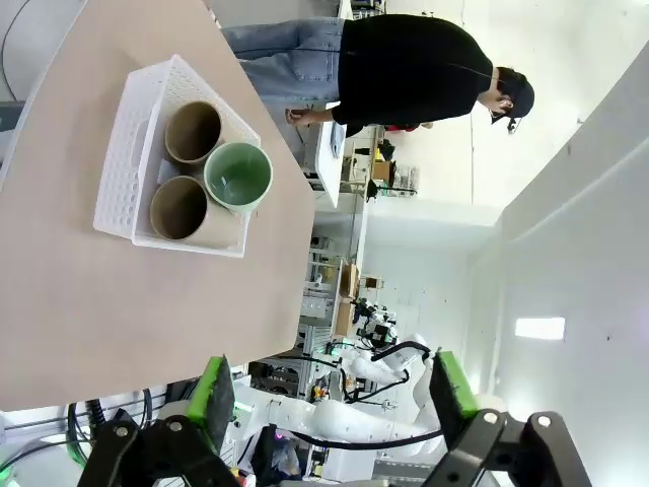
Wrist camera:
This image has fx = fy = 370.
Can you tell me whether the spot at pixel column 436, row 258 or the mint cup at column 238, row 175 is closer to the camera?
mint cup at column 238, row 175

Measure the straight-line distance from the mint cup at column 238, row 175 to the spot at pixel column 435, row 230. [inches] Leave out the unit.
171.6

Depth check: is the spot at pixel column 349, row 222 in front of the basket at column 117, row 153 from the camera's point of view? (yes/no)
No.

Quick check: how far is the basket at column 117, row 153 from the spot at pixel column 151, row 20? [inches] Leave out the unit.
7.3

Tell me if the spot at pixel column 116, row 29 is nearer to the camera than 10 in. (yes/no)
No.

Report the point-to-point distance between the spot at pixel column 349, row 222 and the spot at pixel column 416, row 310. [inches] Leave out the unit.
60.9

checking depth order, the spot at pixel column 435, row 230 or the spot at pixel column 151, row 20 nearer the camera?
spot at pixel column 151, row 20

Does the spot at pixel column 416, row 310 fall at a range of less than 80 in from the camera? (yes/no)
No.

